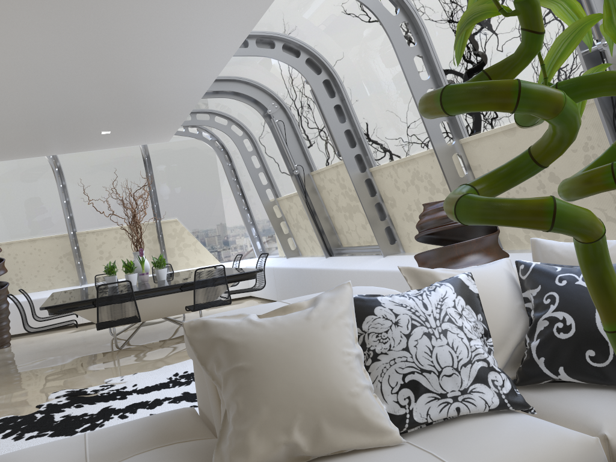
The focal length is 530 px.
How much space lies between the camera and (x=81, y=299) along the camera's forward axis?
19.3ft

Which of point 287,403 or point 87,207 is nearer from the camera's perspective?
point 287,403

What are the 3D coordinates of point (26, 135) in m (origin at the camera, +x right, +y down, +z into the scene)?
(-3.66, -1.25, 6.93)

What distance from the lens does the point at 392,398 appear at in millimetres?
1714

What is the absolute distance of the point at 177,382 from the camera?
4.62 m

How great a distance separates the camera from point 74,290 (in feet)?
26.3

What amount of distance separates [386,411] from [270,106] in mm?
5962

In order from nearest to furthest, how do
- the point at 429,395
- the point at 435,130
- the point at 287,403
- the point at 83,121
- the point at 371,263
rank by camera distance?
the point at 287,403
the point at 429,395
the point at 435,130
the point at 371,263
the point at 83,121

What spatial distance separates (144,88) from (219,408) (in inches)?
180

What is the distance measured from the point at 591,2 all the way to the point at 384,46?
2.26 metres

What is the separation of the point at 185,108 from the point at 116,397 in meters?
3.75

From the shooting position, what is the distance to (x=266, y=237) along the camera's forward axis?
406 inches

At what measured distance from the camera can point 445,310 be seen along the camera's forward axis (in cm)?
186

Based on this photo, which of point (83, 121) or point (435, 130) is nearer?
point (435, 130)

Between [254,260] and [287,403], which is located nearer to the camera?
[287,403]

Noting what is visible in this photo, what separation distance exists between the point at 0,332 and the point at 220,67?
5.89 meters

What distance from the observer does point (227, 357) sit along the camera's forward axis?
1.69 metres

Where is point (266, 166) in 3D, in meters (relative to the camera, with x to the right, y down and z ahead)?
(-0.68, -1.05, 8.76)

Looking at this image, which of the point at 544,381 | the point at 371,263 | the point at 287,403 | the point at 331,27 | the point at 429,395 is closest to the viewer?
the point at 287,403

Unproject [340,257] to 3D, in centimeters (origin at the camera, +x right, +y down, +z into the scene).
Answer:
(43, 36, 710)

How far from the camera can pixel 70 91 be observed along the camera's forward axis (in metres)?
5.44

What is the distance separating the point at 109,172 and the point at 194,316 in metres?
3.19

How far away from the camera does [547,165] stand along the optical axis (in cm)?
39
